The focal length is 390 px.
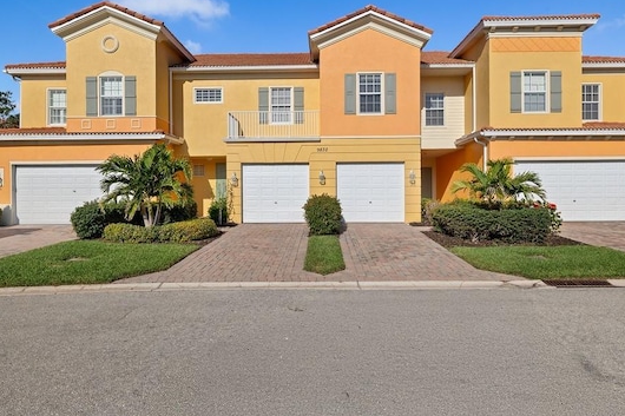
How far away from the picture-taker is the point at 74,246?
10.0 m

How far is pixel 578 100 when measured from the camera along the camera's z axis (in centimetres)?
1563

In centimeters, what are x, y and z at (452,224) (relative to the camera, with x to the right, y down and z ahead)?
(404, 47, 1132)

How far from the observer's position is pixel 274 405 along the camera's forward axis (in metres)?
3.12

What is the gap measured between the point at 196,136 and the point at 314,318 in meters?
14.1

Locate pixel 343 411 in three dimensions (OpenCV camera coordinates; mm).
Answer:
(240, 1555, 3038)

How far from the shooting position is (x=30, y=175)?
1583 centimetres

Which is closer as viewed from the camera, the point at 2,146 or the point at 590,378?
the point at 590,378

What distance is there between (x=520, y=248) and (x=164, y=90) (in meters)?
14.7

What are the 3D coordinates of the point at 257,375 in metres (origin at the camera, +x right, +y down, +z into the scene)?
(-0.50, 1.52, 3.62)

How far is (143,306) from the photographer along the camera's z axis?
18.7 feet

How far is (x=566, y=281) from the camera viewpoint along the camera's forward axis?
272 inches

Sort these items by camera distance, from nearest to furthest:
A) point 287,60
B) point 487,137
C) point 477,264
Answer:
point 477,264, point 487,137, point 287,60

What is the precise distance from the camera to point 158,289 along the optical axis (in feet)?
22.0

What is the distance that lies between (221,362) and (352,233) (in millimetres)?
9024

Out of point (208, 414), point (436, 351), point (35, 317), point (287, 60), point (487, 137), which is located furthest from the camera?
point (287, 60)

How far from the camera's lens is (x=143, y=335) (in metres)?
4.59

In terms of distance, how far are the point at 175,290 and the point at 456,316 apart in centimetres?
445

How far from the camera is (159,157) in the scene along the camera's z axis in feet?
39.6

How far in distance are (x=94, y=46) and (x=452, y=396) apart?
18.1 meters

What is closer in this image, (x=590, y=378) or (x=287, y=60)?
(x=590, y=378)

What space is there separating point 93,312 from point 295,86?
535 inches

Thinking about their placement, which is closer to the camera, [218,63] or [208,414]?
[208,414]
